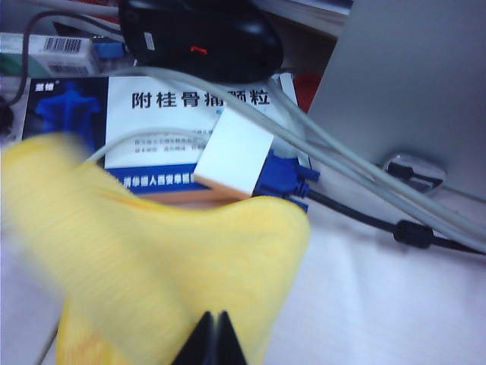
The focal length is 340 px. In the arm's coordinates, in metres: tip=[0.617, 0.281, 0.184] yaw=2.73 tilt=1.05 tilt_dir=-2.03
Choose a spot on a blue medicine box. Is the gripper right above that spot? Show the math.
Blue medicine box: pixel (182, 122)
Spot straight below the gripper: (214, 344)
Gap right in the image: about -0.033 m
Gap up in the image: about 0.137 m
Image right, in the arm's axes = (cos(yaw), sin(yaw)) = (cos(2.73), sin(2.73)) = (-0.916, 0.400)
Image up, in the arm's axes = (-sin(yaw), cos(yaw)) = (-0.400, -0.916)
Move = gap right * image right + gap up * image up = -0.033 * (-0.916, 0.400) + 0.137 * (-0.400, -0.916) = (-0.025, -0.139) m
Goal = tip + move = (0.617, 0.281) + (-0.025, -0.139) = (0.592, 0.142) m
Distance to move = sqrt((-0.025)^2 + (-0.139)^2) = 0.141 m
Lined up (within 0.02 m)? 0.141 >= 0.02, so no
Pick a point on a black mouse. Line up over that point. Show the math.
Black mouse: pixel (197, 38)
Spot straight below the gripper: (214, 344)
Gap right in the image: about -0.024 m
Gap up in the image: about 0.179 m
Image right, in the arm's axes = (cos(yaw), sin(yaw)) = (cos(2.73), sin(2.73)) = (-0.916, 0.400)
Image up, in the arm's axes = (-sin(yaw), cos(yaw)) = (-0.400, -0.916)
Move = gap right * image right + gap up * image up = -0.024 * (-0.916, 0.400) + 0.179 * (-0.400, -0.916) = (-0.050, -0.174) m
Goal = tip + move = (0.617, 0.281) + (-0.050, -0.174) = (0.567, 0.107) m
Distance to move = sqrt((-0.050)^2 + (-0.174)^2) = 0.181 m
Lined up before moving (within 0.02 m)? 0.181 >= 0.02, so no
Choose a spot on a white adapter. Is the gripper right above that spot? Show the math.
White adapter: pixel (231, 153)
Spot straight below the gripper: (214, 344)
Gap right in the image: about 0.003 m
Gap up in the image: about 0.108 m
Image right, in the arm's axes = (cos(yaw), sin(yaw)) = (cos(2.73), sin(2.73)) = (-0.916, 0.400)
Image up, in the arm's axes = (-sin(yaw), cos(yaw)) = (-0.400, -0.916)
Move = gap right * image right + gap up * image up = 0.003 * (-0.916, 0.400) + 0.108 * (-0.400, -0.916) = (-0.046, -0.098) m
Goal = tip + move = (0.617, 0.281) + (-0.046, -0.098) = (0.571, 0.183) m
Distance to move = sqrt((-0.046)^2 + (-0.098)^2) = 0.108 m
Lined up (within 0.02 m)? 0.108 >= 0.02, so no
